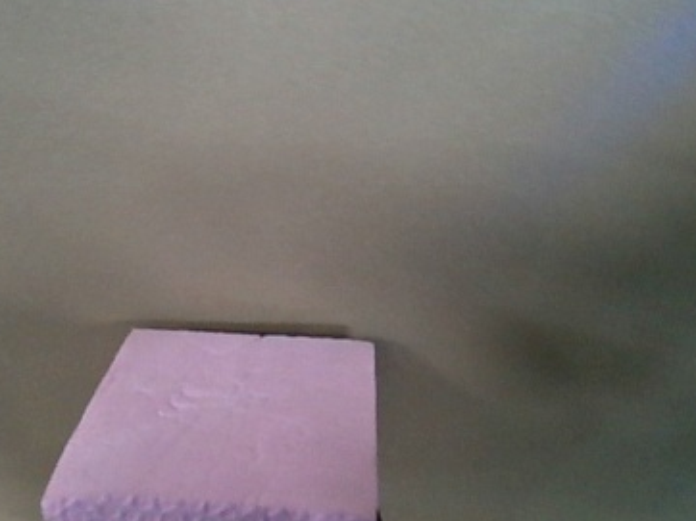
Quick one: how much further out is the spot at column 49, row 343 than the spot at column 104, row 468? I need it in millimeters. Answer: 54 mm.
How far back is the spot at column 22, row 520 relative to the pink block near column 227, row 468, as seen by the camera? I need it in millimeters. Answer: 73 mm.
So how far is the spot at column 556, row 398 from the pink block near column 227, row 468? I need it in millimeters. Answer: 103 mm.
